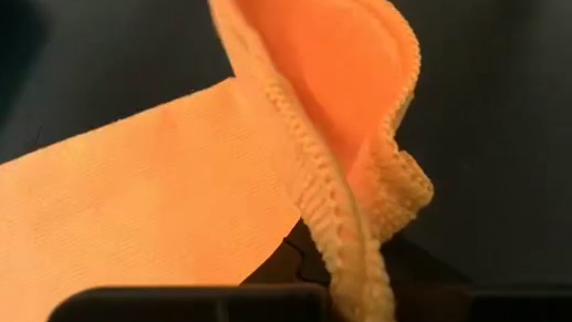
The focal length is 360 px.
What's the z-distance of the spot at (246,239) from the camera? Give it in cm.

I'd estimate 15.3 cm.

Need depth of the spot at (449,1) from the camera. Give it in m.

That's 0.203 m.

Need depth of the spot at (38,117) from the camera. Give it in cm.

Depth: 20.4 cm.

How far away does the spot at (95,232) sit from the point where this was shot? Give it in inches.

It's 6.4 in away.

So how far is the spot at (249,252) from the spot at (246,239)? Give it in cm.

0.6 cm or so.

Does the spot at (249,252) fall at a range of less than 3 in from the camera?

no

